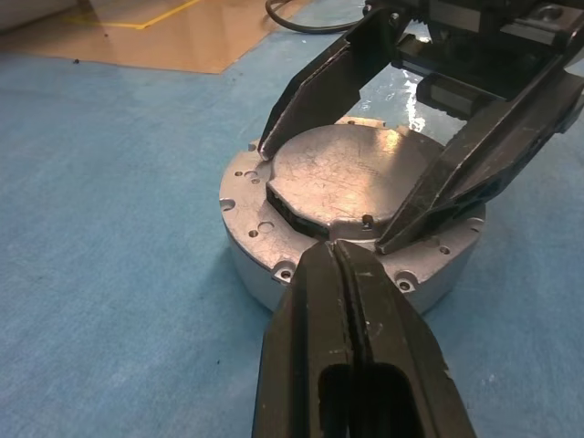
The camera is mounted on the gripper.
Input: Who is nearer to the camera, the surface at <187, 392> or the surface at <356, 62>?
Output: Comparing the surface at <187, 392> and the surface at <356, 62>, the smaller distance from the camera belongs to the surface at <187, 392>.
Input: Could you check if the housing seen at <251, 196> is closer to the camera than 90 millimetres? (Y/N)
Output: N
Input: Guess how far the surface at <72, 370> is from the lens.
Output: The depth of the surface at <72, 370> is 121 millimetres.
